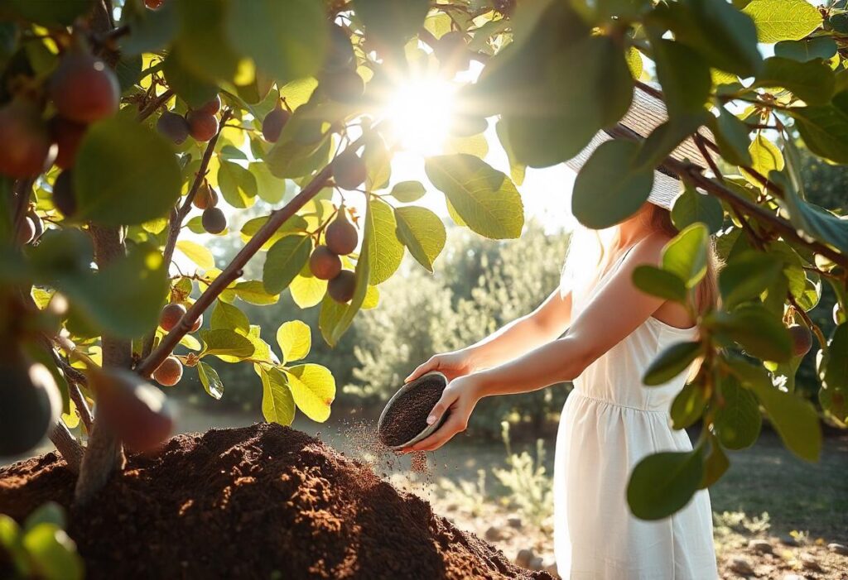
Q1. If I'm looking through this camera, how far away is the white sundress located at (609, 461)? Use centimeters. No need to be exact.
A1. Approx. 229 centimeters

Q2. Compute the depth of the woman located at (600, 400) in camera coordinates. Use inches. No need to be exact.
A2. Approx. 94 inches

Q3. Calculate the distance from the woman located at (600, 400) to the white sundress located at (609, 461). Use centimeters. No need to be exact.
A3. Approx. 15 centimeters

